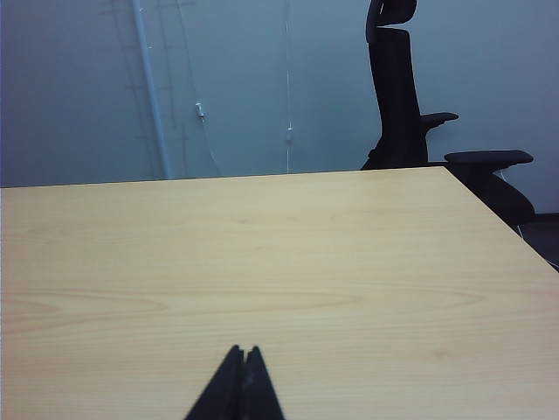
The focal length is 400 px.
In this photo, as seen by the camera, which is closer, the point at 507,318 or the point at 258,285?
the point at 507,318

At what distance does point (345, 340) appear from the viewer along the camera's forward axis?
13.41 inches

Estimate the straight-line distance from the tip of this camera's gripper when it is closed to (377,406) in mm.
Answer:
224

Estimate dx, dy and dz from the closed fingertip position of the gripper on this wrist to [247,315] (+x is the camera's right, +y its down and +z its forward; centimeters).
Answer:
(-2.6, 6.4, 28.2)

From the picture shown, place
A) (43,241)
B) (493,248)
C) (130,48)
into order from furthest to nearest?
(130,48) > (43,241) > (493,248)

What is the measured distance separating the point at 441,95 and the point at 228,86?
98.9 centimetres

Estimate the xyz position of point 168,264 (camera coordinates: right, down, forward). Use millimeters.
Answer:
(-138, 66, 470)

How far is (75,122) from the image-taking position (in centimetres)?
194.5

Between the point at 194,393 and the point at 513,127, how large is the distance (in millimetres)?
2020

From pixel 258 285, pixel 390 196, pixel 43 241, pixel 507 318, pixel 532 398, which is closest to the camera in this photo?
pixel 532 398

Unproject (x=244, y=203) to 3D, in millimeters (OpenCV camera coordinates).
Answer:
(-63, -8, 630)

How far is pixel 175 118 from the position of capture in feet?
6.394

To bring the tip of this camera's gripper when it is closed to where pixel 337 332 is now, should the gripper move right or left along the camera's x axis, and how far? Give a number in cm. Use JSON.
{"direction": "right", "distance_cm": 5.6}

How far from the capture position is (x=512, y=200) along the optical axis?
1.403m

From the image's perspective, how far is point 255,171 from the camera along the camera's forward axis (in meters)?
2.045

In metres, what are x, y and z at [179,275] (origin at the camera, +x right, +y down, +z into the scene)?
(-0.119, 0.075, 0.449)

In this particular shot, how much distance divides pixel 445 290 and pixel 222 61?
1.686 meters

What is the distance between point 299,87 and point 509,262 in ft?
5.182

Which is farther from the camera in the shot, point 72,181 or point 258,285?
point 72,181

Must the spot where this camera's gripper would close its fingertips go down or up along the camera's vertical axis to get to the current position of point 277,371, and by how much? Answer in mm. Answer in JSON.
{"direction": "down", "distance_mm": 91}

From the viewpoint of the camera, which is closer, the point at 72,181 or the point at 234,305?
the point at 234,305

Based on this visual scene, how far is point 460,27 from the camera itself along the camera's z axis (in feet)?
5.617

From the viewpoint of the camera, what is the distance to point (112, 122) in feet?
6.392

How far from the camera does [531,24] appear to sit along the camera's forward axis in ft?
5.577

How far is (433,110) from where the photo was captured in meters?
1.859

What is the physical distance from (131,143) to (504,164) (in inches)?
64.74

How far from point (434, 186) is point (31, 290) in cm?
57.8
